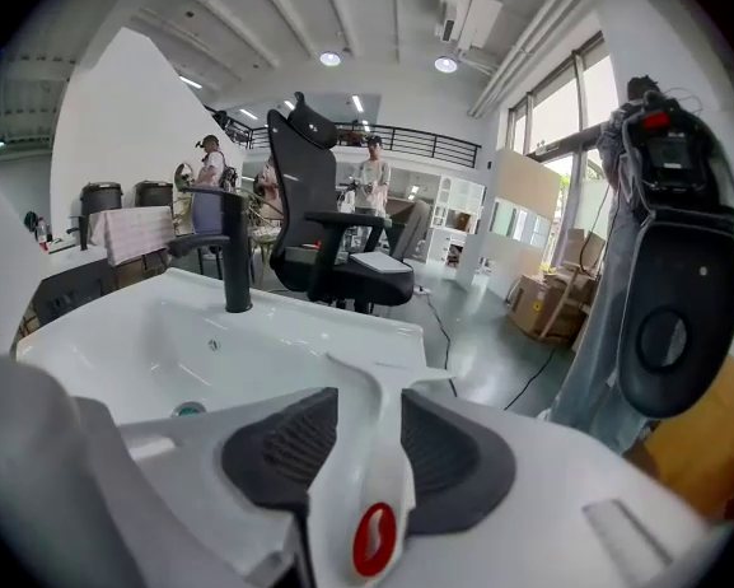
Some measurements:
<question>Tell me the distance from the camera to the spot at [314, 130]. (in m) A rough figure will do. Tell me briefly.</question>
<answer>Somewhere near 0.7 m.</answer>
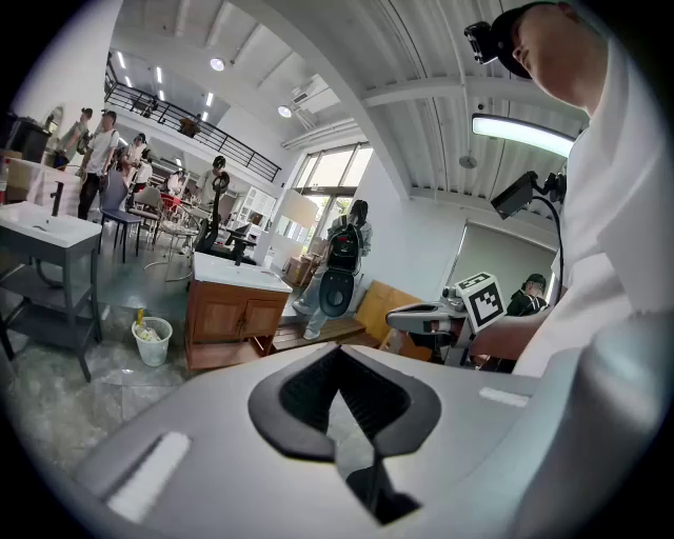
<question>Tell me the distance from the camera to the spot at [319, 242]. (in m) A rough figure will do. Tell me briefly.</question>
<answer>Somewhere near 3.8 m.</answer>
